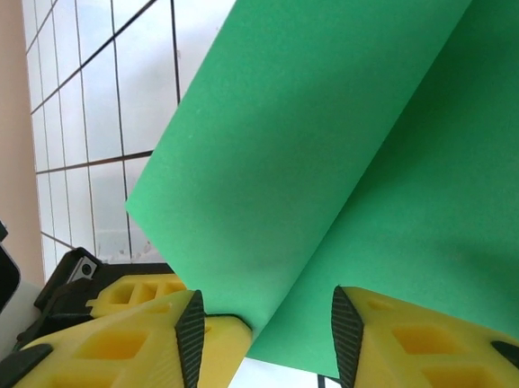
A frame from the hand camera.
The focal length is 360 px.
In this camera frame, the fingers aim at the green sheet @ (442, 226) once they move up.
Lining my fingers up with the green sheet @ (442, 226) takes a sideways move of 5 centimeters right.
To be level with the green sheet @ (442, 226), the gripper must still advance 2 centimeters.
